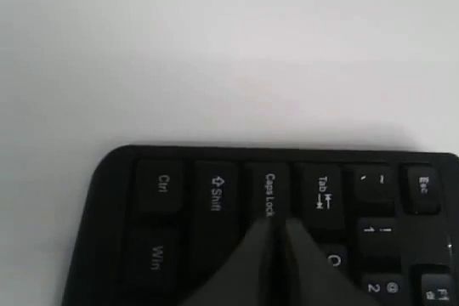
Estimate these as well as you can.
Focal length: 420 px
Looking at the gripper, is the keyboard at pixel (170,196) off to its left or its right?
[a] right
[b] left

[b]

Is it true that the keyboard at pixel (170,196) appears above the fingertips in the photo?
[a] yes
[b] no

[a]

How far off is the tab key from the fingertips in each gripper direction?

right: 1.7 cm / up: 0.8 cm / forward: 3.5 cm

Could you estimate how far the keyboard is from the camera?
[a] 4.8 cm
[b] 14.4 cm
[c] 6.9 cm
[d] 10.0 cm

[b]

